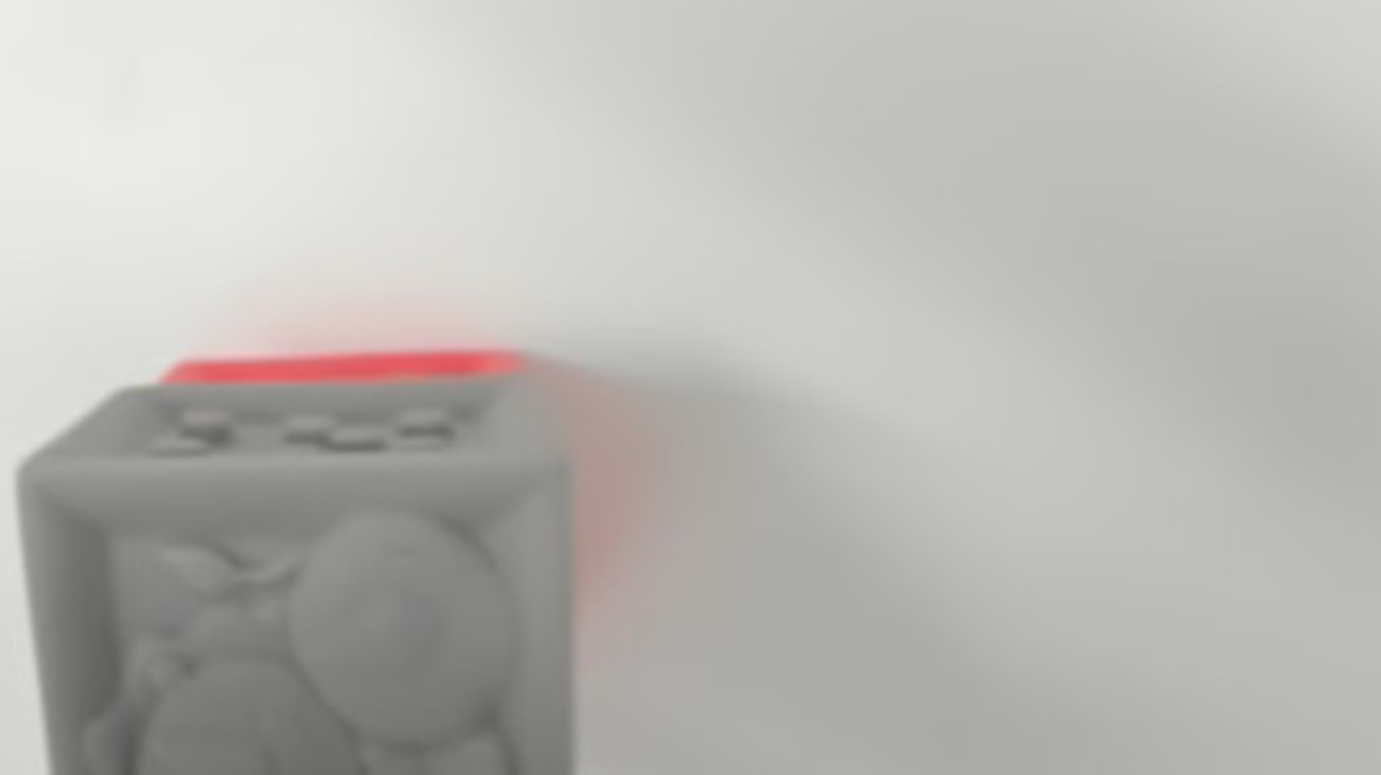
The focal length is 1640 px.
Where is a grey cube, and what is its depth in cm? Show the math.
Pixel: (299, 582)
Endpoints: (44, 680), (569, 659)
Apparent size = sqrt((569 - 44)^2 + (680 - 659)^2) = 525 px
Actual size: about 5.3 cm
Depth = focal length * actual size / apparent size = 1640 * 5.3 / 525 = 16.6 cm
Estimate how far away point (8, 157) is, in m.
0.254
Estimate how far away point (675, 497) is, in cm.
26.8
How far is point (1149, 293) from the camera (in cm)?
26.0
